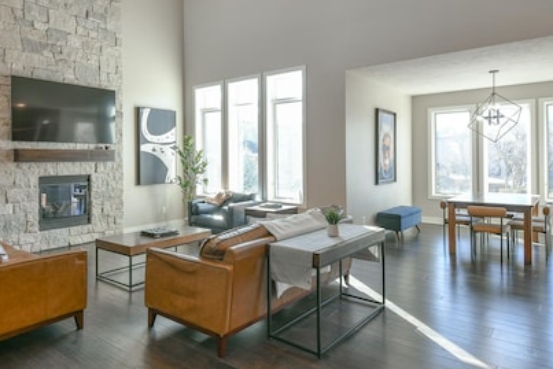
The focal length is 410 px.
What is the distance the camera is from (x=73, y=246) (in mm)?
6207

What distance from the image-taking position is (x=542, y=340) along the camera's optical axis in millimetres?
3287

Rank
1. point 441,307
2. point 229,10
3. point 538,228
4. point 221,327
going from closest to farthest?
1. point 221,327
2. point 441,307
3. point 538,228
4. point 229,10

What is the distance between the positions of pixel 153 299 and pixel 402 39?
4690mm

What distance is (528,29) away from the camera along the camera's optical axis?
4855mm

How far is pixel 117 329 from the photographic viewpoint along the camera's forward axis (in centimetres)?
325

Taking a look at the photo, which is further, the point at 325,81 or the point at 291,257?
the point at 325,81

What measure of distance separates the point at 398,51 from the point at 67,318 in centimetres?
514

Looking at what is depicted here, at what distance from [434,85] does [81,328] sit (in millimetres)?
6920

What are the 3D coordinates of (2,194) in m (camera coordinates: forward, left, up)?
(5.33, 3.84, -0.14)

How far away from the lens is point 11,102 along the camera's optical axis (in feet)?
17.5

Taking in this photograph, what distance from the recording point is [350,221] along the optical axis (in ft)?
13.8

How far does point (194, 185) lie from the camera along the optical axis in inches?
310

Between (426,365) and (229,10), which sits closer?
(426,365)

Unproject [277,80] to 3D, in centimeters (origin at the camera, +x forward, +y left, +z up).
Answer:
(713, 0, 186)

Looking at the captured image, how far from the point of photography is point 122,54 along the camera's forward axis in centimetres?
685

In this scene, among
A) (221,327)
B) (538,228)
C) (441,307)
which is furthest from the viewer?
(538,228)

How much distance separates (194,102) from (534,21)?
558 cm

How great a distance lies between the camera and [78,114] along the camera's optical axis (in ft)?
20.0

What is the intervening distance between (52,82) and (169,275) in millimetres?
4316

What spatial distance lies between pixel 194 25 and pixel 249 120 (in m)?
2.32

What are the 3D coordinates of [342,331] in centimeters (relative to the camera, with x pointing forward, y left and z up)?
(334, -50, -114)
